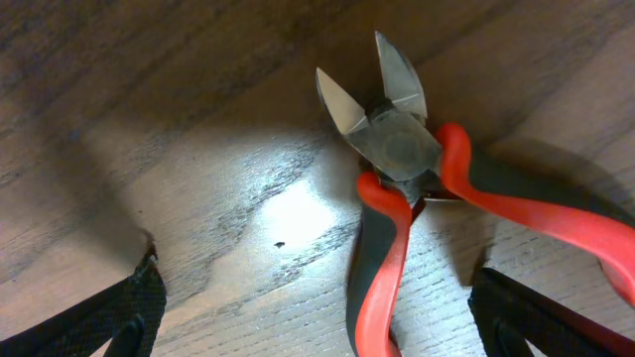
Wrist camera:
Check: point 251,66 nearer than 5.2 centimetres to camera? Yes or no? no
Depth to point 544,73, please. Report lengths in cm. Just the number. 6.6
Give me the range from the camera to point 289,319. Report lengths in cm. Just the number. 10.4
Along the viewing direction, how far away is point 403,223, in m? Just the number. 0.074
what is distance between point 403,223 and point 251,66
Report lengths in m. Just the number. 0.047
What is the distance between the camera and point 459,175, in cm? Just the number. 6.7
